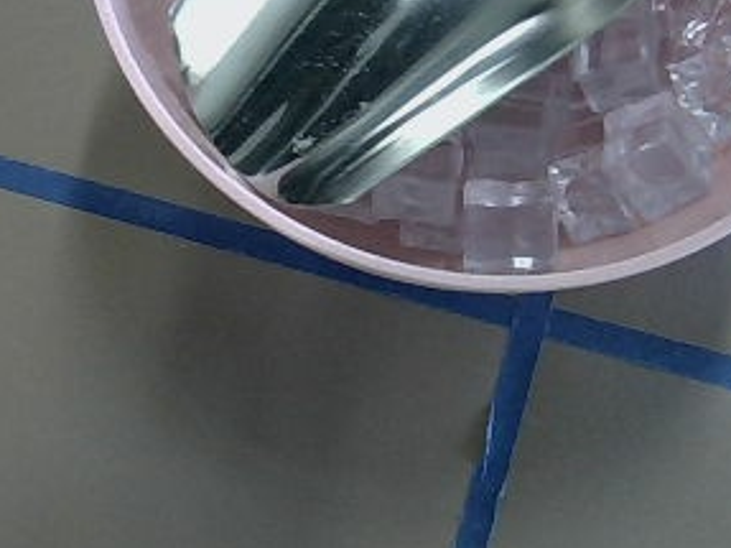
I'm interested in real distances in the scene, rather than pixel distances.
Say how far the spot at x=126, y=220 is from the spot at x=416, y=289.
93 mm

From this vantage point, how far off is the spot at x=258, y=444?
354 mm

How much distance separates the camera from the spot at x=416, y=289?
365 mm

